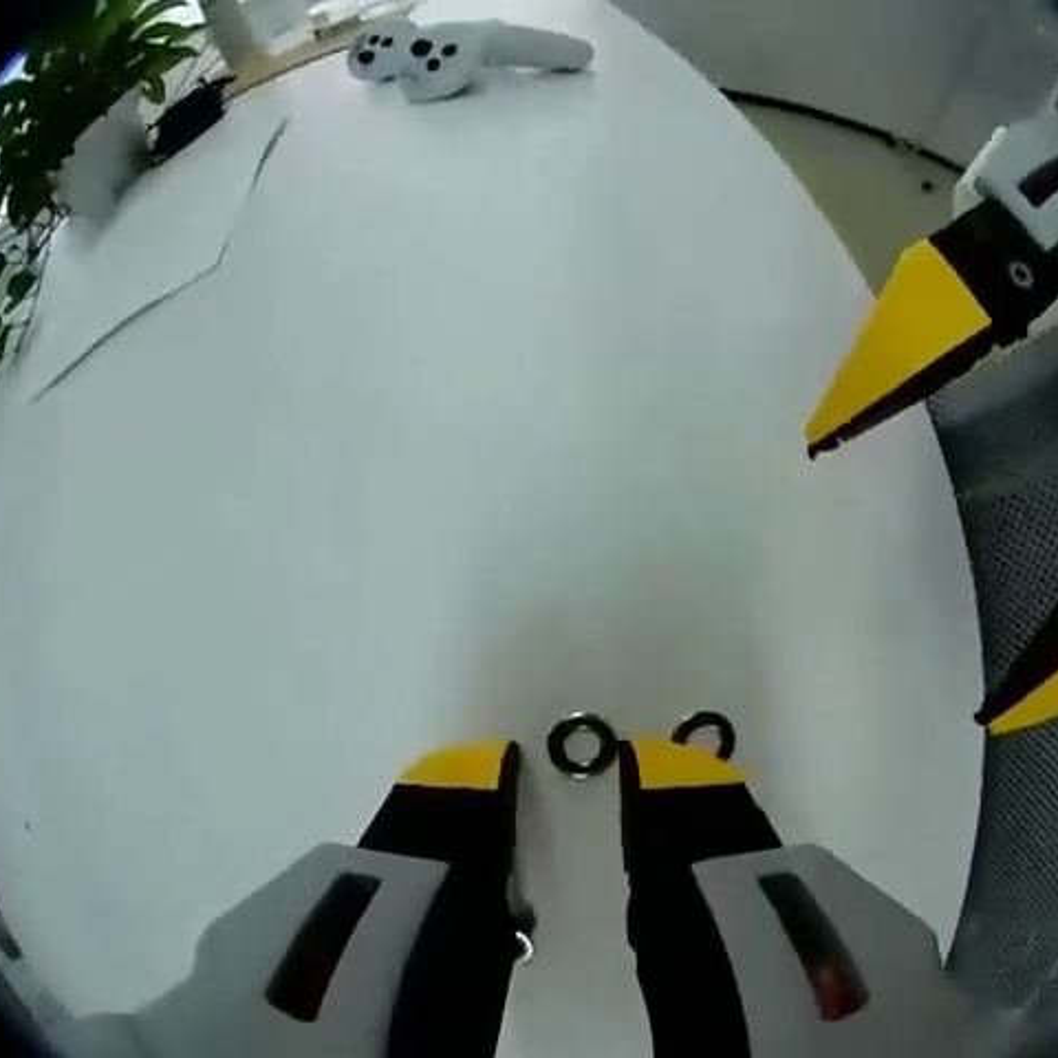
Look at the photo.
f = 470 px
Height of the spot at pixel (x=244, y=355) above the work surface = 0 centimetres.
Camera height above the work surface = 13 centimetres.
